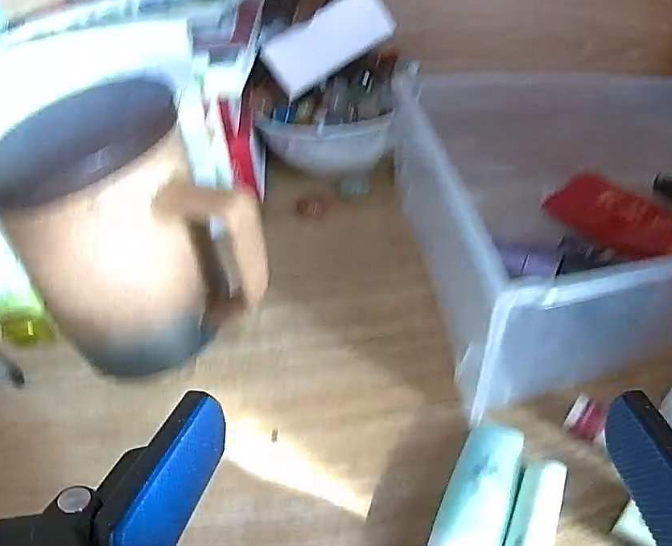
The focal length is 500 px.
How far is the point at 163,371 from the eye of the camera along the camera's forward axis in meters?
0.219

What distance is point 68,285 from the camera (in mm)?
170

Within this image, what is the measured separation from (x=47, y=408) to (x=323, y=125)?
212 millimetres

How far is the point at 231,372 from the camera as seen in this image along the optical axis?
0.724ft

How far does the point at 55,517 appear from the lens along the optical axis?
0.221 ft

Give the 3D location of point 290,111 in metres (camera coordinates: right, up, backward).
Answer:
(-0.028, 0.092, -0.274)

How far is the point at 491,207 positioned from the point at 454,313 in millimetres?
105

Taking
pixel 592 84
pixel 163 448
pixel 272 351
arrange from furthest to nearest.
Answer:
pixel 592 84 → pixel 272 351 → pixel 163 448

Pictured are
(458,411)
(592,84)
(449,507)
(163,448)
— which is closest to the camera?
(163,448)

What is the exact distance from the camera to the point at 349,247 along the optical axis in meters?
0.272

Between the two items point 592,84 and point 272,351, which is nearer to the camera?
point 272,351

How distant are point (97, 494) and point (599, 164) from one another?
32.4 cm

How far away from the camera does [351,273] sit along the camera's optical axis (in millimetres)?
258

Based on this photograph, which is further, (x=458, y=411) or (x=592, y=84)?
(x=592, y=84)

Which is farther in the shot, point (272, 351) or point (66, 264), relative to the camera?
point (272, 351)

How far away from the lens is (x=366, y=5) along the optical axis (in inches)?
9.80

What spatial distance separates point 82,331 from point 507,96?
0.246 metres

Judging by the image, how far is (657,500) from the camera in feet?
0.229

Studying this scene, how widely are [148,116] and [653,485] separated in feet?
0.595

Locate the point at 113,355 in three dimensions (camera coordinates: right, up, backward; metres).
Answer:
(-0.099, -0.036, -0.201)

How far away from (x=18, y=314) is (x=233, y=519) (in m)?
0.157

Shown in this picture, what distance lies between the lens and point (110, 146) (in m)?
0.148

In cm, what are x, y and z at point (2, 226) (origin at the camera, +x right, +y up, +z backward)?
(-12.5, 1.6, -15.2)
